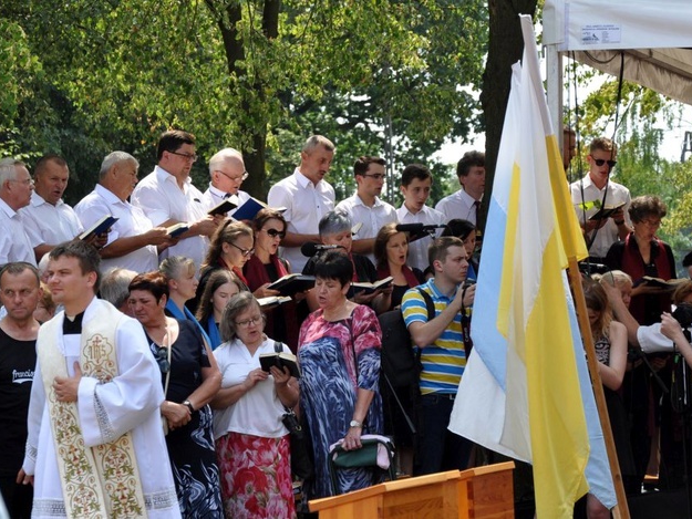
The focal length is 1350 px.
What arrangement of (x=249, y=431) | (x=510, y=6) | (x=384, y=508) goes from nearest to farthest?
1. (x=384, y=508)
2. (x=249, y=431)
3. (x=510, y=6)

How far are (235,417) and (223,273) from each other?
2.98 ft

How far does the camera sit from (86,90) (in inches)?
722

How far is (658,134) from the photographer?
58.1 feet

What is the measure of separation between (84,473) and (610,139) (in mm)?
5440

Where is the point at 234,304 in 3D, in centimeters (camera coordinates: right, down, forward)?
(-65, 26, 783)

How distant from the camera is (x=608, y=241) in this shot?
1070 centimetres

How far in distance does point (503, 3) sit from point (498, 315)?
3815mm

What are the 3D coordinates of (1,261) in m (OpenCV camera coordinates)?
(-2.08, 0.01, 8.16)

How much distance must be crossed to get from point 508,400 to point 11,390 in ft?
8.80

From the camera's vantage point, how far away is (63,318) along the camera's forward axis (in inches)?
258

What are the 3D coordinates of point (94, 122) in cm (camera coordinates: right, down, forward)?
(-398, -217, 2141)

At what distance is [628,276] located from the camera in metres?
9.54

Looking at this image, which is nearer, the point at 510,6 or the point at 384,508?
the point at 384,508

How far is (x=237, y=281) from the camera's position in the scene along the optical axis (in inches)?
322

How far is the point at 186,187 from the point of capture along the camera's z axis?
377 inches

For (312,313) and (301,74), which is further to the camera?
(301,74)

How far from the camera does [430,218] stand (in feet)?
34.2

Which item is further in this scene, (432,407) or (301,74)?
(301,74)

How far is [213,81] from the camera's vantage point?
17.8m

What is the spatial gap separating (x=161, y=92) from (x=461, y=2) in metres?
7.09

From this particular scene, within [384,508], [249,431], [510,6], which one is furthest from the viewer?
[510,6]

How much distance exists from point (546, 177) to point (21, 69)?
12424 millimetres
